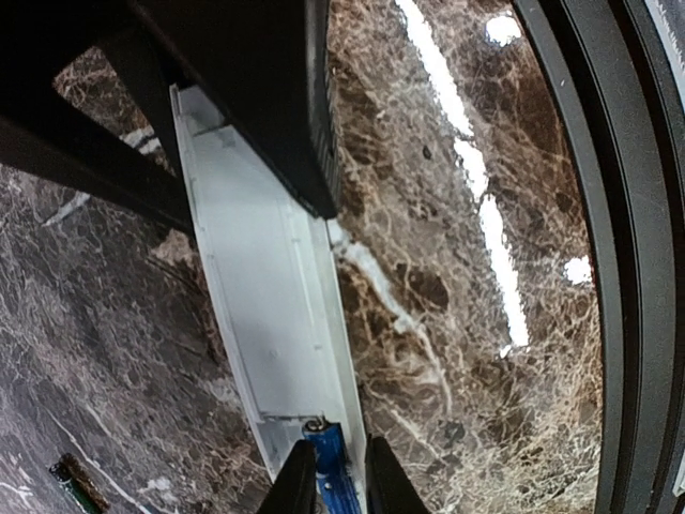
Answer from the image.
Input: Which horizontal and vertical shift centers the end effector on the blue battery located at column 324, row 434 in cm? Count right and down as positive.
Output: [-0.5, -0.9]
